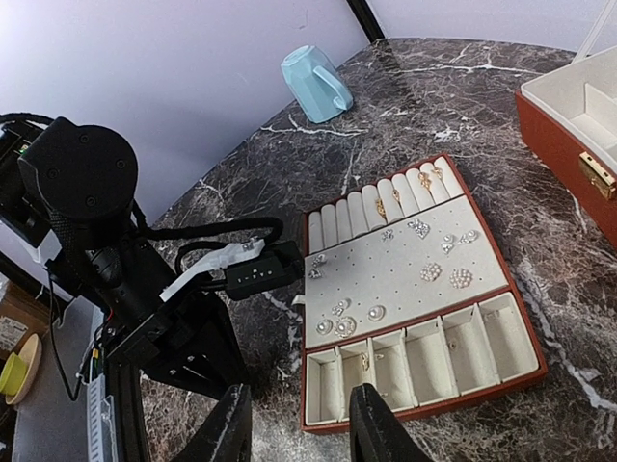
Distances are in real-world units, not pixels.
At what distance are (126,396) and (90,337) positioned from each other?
216mm

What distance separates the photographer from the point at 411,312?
20.5 centimetres

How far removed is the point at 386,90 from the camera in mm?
467

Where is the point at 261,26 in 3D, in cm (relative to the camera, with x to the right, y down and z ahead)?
(-7.8, -42.8, 59.5)

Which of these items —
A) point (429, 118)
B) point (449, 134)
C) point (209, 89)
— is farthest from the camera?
point (209, 89)

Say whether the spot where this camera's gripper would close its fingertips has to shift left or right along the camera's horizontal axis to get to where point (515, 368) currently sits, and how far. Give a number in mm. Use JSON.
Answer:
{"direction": "right", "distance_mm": 121}

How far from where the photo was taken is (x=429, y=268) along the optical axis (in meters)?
0.214

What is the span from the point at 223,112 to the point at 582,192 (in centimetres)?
62.9

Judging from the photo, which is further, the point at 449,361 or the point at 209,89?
the point at 209,89

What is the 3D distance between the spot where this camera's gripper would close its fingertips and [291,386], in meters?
0.165

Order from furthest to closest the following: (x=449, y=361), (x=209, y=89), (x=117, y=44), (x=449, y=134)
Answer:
(x=209, y=89) → (x=117, y=44) → (x=449, y=134) → (x=449, y=361)

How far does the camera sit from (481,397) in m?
0.149

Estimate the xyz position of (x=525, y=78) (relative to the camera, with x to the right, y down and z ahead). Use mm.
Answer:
(281, -191, 313)

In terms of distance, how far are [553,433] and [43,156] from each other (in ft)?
1.033

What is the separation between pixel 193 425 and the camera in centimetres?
26.2

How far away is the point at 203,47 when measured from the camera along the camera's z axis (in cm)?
56.8

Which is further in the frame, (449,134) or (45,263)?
(45,263)

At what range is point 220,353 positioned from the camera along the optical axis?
0.721 feet

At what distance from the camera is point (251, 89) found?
647 millimetres

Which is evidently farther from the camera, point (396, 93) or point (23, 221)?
point (396, 93)

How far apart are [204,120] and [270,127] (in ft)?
0.466

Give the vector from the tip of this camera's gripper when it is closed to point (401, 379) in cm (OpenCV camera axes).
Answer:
(6.4, 4.1, 9.4)

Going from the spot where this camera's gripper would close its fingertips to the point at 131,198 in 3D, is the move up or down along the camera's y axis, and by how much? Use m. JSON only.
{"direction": "up", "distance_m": 0.069}

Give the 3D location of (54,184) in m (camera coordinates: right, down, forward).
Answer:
(-0.123, -0.024, 0.133)

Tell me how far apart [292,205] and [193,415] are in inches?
10.28

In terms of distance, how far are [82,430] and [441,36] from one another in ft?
2.963

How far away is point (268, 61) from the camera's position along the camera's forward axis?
635 millimetres
